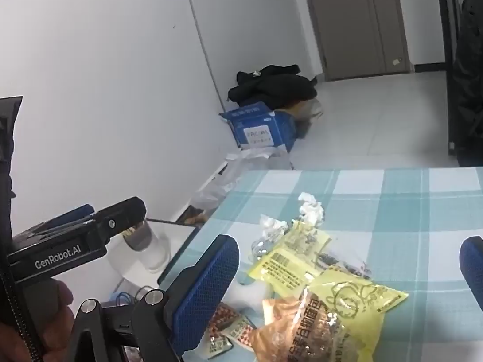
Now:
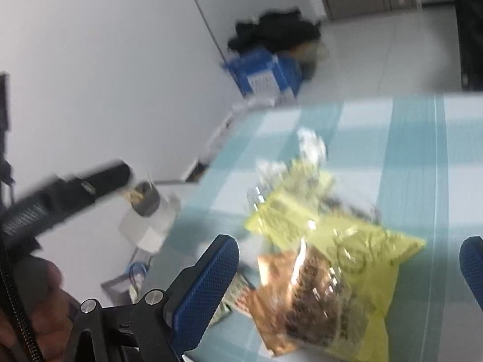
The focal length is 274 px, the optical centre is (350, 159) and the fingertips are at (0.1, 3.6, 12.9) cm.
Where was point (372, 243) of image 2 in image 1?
[364, 293]
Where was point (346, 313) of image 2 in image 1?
[340, 349]
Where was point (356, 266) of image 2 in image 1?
[349, 312]
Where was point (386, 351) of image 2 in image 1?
out of view
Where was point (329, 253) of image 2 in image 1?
[327, 300]
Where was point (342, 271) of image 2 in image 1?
[337, 315]
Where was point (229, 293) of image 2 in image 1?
[231, 329]
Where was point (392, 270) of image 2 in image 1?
[379, 316]
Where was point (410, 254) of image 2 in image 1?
[395, 304]
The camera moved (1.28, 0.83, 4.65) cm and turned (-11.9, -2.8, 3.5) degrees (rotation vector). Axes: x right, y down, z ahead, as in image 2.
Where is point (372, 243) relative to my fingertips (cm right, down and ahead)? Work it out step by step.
In image 1: (364, 293)
Lens distortion: too large to triangulate
Depth by eye ≈ 19.8 cm
Right of the camera ≈ 1.7 cm
Down from the camera ≈ 6.3 cm
Offset = (right, down, depth) − fingertips = (1.7, 6.3, 19.8) − (0.1, 3.6, 12.9) = (1.6, 2.7, 6.9) cm
Between the fingers? no
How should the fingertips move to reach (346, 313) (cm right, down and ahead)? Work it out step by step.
In image 1: (340, 349)
Lens distortion: too large to triangulate
Depth by eye ≈ 17.0 cm
Right of the camera ≈ -0.3 cm
Down from the camera ≈ 10.8 cm
Offset = (right, down, depth) − fingertips = (-0.3, 10.8, 17.0) − (0.1, 3.6, 12.9) = (-0.4, 7.2, 4.1) cm
Between the fingers? no
